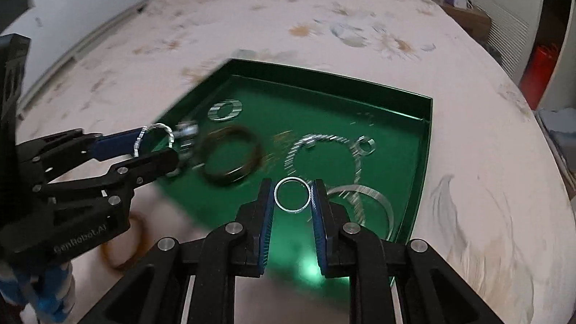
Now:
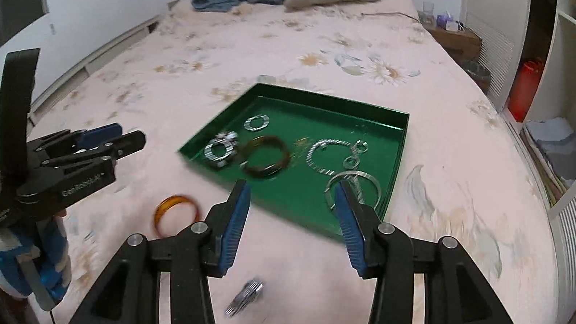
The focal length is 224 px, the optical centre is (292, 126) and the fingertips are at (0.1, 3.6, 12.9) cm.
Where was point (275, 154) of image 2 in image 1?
[241, 153]
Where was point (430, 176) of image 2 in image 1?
[461, 192]
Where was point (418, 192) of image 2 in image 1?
[447, 218]
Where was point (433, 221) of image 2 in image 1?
[464, 261]
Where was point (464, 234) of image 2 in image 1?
[500, 275]
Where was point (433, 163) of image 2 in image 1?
[465, 172]
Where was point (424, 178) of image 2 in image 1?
[454, 195]
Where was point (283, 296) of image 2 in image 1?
out of view
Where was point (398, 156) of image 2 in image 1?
[420, 160]
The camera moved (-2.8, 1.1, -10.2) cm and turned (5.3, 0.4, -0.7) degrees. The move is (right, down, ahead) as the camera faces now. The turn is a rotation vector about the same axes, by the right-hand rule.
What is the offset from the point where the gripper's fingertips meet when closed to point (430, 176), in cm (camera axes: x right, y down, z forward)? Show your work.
In image 1: (461, 192)
Lens distortion: too large to triangulate
Depth by eye ≈ 25.6 cm
Right of the camera ≈ 18.6 cm
Down from the camera ≈ 6.7 cm
Offset = (right, down, depth) - fingertips = (18.6, 6.7, 25.6) - (0.1, 3.6, 12.9) = (18.5, 3.1, 12.7) cm
Between the fingers? no
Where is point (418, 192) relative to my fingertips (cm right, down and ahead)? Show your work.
In image 1: (447, 218)
Lens distortion: too large to triangulate
Depth by eye ≈ 24.0 cm
Right of the camera ≈ 15.9 cm
Down from the camera ≈ 8.3 cm
Offset = (right, down, depth) - fingertips = (15.9, 8.3, 24.0) - (0.1, 3.6, 12.9) = (15.8, 4.7, 11.1) cm
Between the fingers? no
